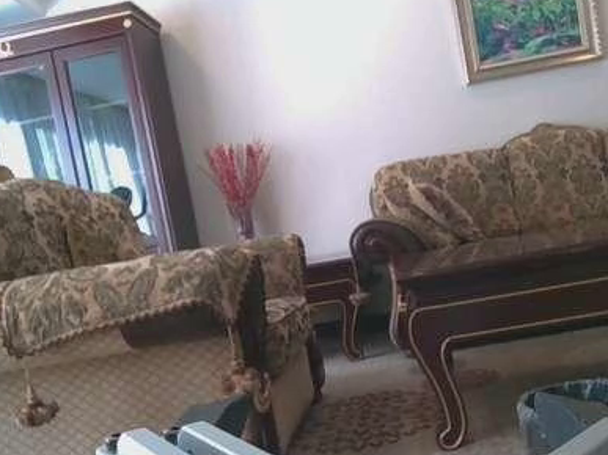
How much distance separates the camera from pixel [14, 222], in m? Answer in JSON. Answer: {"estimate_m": 1.755}
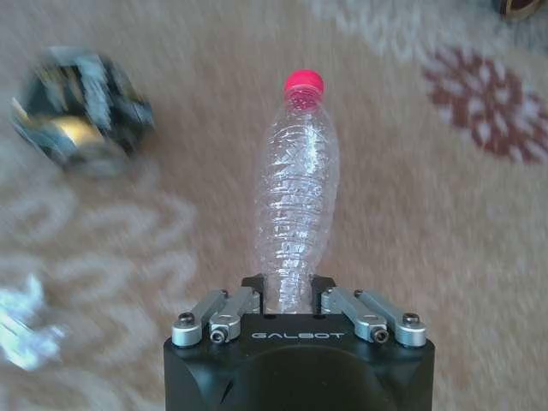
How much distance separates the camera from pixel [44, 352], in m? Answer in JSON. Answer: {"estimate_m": 0.209}
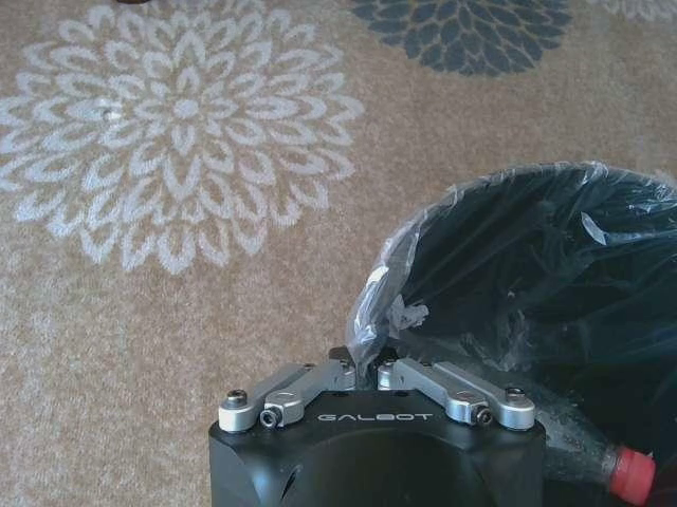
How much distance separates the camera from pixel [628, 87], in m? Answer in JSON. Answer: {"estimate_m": 0.623}
